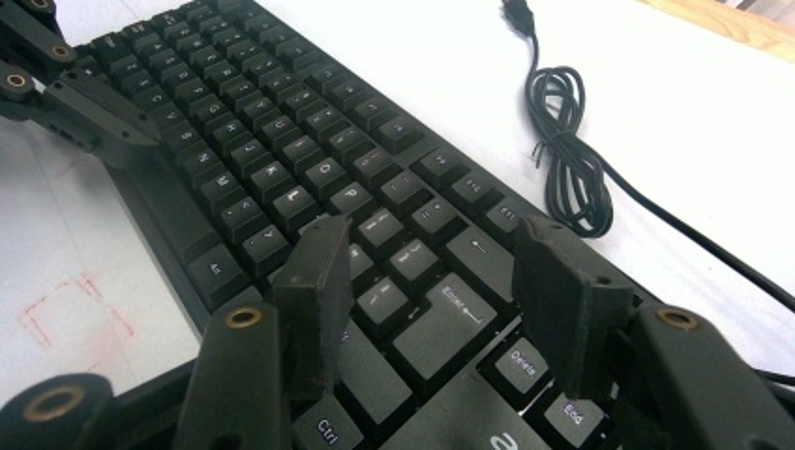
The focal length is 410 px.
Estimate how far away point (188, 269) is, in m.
0.15
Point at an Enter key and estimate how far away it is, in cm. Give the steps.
Location: (447, 314)
Endpoints: (407, 359), (473, 293)
Apparent size = √((473 − 407)² + (359 − 293)²) = 93 px
Actual size ≈ 3.2 cm
Distance = focal length × actual size ÷ apparent size = 410 × 3.2 ÷ 93 = 14.1 cm
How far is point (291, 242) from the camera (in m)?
0.16
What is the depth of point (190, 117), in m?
0.20
